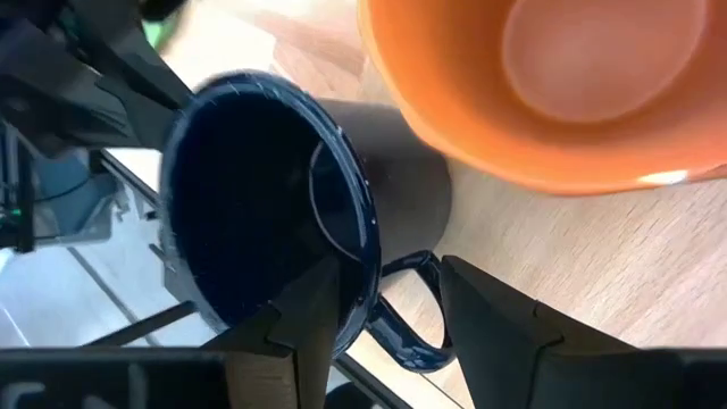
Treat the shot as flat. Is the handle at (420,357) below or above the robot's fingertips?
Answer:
below
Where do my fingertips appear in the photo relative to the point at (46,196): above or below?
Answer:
below
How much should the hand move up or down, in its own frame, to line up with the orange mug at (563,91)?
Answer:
4.9 centimeters up
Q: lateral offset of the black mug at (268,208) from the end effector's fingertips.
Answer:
5.5 centimeters left
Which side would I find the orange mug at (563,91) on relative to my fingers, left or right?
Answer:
right
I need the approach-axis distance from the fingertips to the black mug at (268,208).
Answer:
7.0 centimeters
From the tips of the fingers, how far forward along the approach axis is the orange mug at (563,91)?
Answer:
4.7 centimeters
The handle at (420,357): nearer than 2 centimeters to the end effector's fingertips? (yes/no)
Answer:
no
